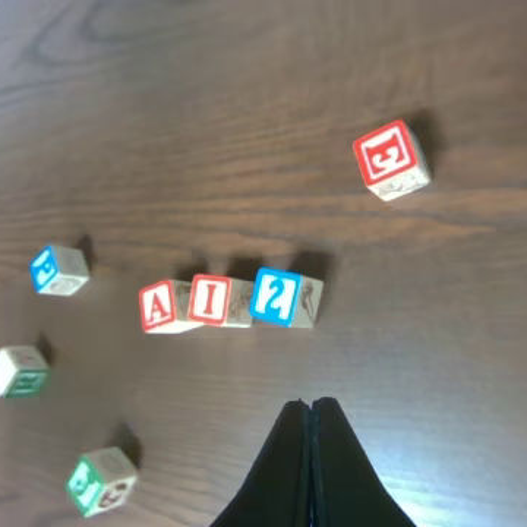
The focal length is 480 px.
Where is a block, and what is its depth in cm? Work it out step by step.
Location: (388, 152)
Endpoints: (377, 130), (404, 194)
Apparent span = sqrt((404 - 377)^2 + (194 - 130)^2) = 69 px
Real span ≈ 3.9 cm
Depth = focal length * real span / apparent span = 480 * 3.9 / 69 = 27.1 cm
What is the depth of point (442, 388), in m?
0.25
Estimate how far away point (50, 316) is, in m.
0.41
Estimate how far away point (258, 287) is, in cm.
27.9
